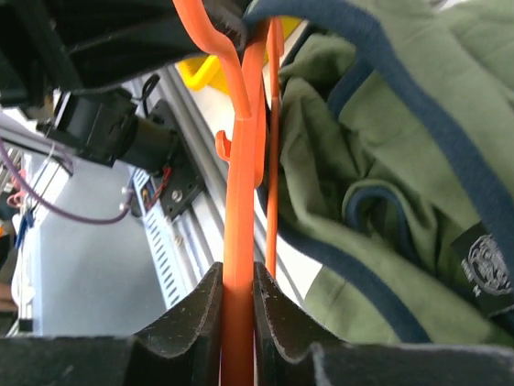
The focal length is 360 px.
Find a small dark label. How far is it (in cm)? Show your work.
Position in the image: (475, 247)
Edge pixels: (468, 230), (503, 311)
Size in the image = √((503 − 468)² + (311 − 230)²) = 88 px
Real size ≈ 3.9 cm
Depth = focal length × real size ÷ size in the image = 360 × 3.9 ÷ 88 = 16.0 cm
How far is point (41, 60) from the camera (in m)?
0.139
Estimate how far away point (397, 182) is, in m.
0.209
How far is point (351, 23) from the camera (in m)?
0.164
